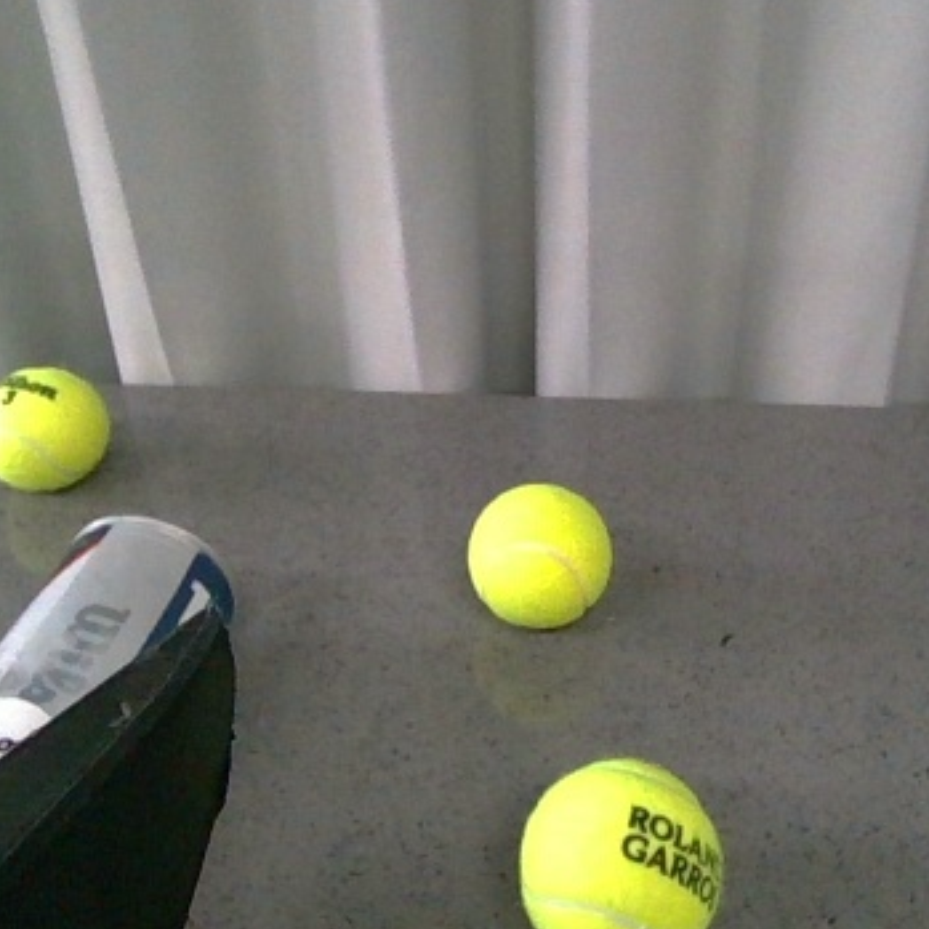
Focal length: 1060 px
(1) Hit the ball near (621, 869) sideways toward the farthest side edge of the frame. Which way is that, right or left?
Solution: left
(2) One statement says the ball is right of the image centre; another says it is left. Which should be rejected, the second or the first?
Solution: the second
